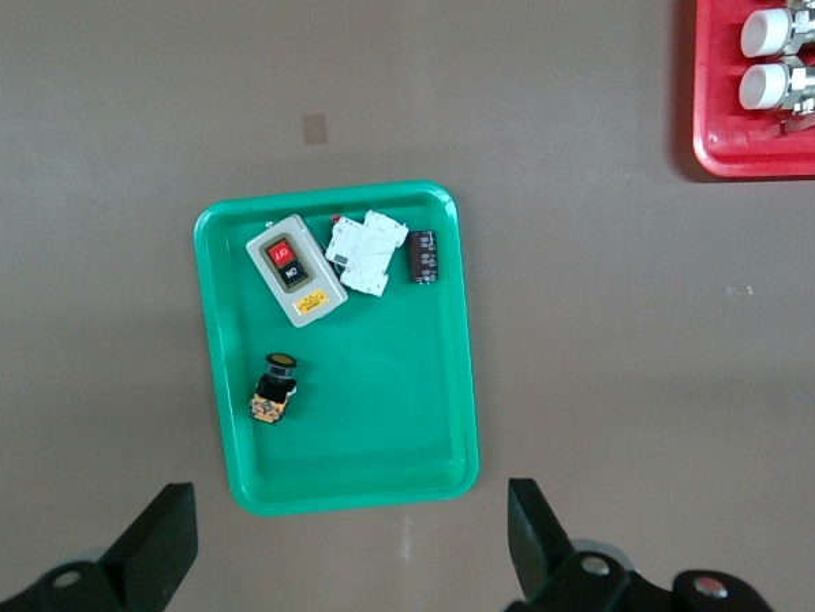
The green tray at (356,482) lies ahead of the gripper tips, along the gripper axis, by 39cm.
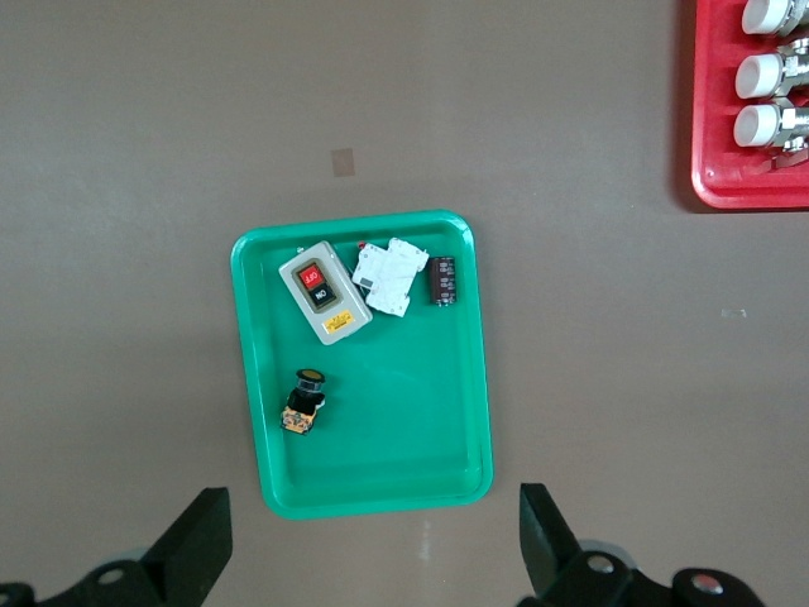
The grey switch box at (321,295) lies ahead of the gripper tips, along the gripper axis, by 34cm.
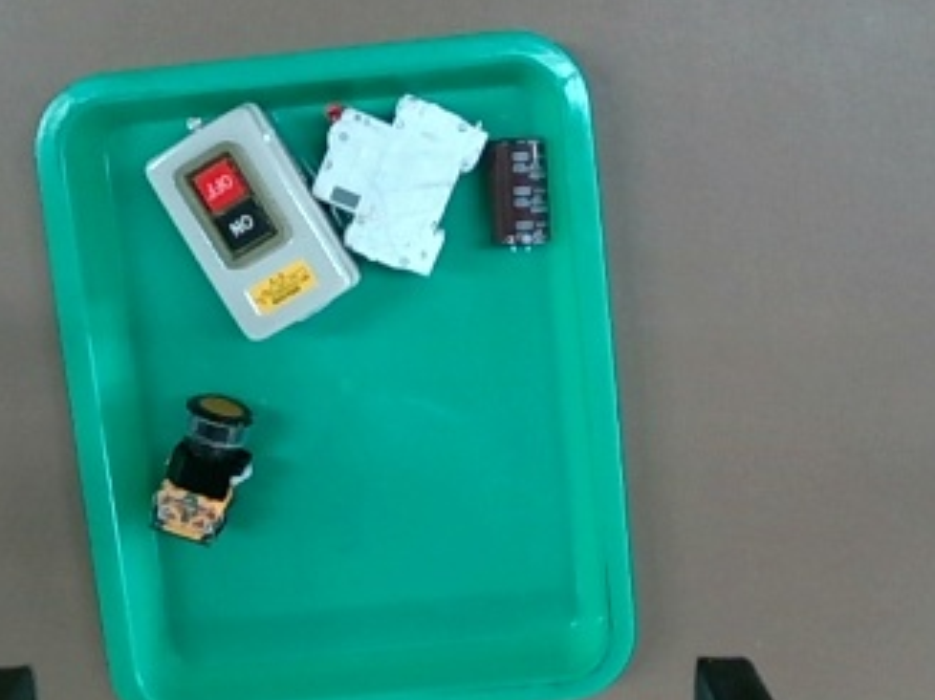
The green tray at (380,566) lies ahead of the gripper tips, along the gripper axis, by 40cm.
